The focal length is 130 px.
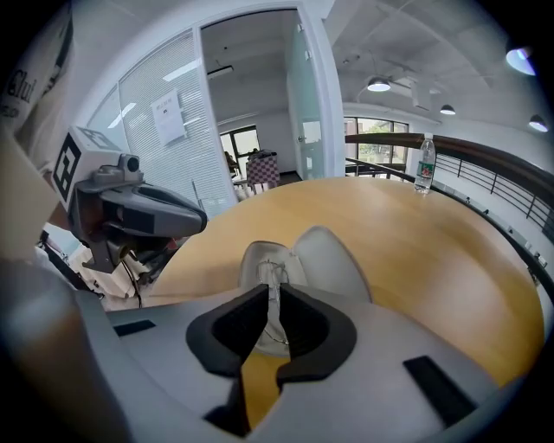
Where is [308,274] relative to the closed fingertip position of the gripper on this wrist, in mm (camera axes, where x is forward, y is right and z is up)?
(63, 50, -23)

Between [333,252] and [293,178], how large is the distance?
3.494 meters

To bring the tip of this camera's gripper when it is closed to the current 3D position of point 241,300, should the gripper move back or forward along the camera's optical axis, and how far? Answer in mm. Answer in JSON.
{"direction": "back", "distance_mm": 32}

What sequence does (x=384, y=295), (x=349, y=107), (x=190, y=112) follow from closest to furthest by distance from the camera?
(x=384, y=295)
(x=190, y=112)
(x=349, y=107)

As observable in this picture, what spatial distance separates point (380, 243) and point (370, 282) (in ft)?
0.308

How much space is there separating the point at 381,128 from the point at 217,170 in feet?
18.602

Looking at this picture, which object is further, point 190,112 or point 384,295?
point 190,112

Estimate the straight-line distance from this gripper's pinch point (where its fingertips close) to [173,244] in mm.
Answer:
130

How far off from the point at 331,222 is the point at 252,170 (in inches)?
100.99

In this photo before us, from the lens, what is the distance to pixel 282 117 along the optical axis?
3.101m

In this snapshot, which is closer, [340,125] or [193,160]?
[340,125]

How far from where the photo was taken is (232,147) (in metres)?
3.644

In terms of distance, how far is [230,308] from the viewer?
6.3 centimetres

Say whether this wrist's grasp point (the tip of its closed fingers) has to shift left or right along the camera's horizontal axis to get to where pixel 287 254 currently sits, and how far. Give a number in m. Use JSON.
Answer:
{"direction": "right", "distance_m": 0.024}

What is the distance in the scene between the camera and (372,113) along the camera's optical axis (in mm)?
2934

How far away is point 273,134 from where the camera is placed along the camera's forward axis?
132.91 inches

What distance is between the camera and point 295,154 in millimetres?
3514

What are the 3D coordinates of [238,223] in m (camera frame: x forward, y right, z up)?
(0.379, -0.116, -0.014)

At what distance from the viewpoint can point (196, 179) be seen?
1.102 meters

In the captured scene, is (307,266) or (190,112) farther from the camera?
(190,112)

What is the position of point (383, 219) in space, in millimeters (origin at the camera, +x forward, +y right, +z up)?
(267, 258, -1)

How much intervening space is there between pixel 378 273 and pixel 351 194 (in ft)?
1.064

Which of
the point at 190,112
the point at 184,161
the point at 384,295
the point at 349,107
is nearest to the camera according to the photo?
the point at 384,295

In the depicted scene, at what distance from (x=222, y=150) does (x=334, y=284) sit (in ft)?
4.011

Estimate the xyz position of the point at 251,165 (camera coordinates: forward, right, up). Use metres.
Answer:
(2.520, -0.528, 1.084)

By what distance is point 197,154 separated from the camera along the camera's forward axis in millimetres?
989

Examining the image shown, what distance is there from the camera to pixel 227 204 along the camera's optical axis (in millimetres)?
1237
